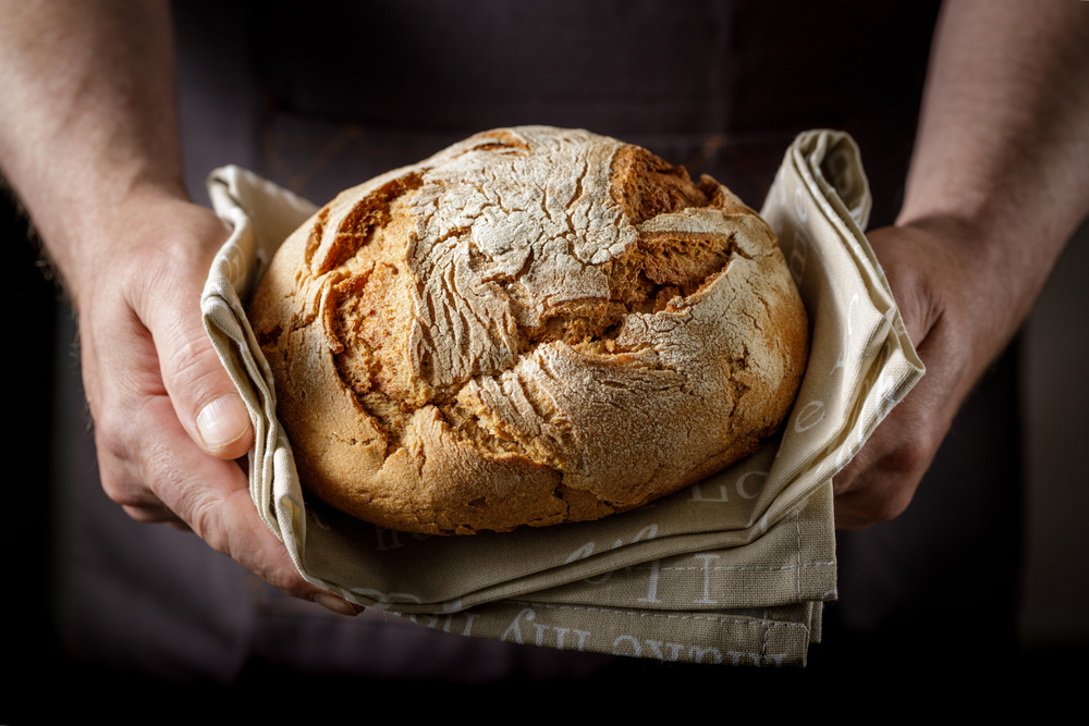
the beige linen cloth distance to camera (millimeters) ... 335
closer: the round bread loaf located at (525,335) or point (145,269) ... round bread loaf located at (525,335)
depth reading for point (736,417) (millimeters) ... 333
closer to viewer point (329,300) vs point (66,37) ... point (329,300)
